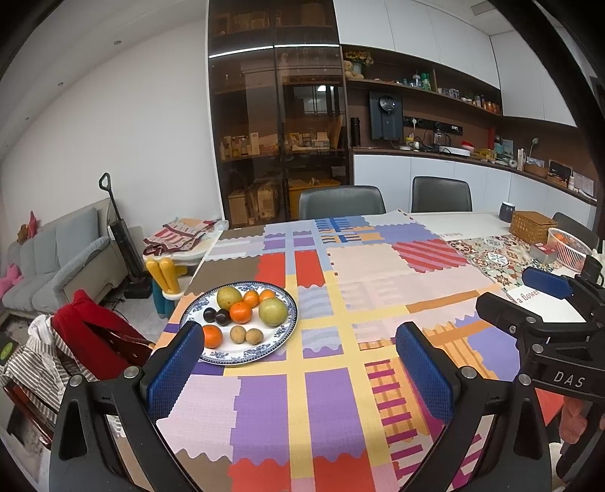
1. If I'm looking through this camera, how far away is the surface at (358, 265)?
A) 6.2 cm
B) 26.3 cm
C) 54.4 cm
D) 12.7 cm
C
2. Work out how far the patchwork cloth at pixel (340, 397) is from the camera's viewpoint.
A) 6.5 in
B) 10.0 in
B
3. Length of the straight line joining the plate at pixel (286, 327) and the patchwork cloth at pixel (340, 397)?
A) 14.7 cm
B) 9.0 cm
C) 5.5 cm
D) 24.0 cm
A
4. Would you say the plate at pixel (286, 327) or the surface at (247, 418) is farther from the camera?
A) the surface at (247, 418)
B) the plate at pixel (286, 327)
B
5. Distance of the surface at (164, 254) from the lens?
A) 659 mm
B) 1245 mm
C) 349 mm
B
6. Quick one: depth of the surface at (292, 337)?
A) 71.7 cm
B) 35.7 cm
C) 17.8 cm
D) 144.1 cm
B
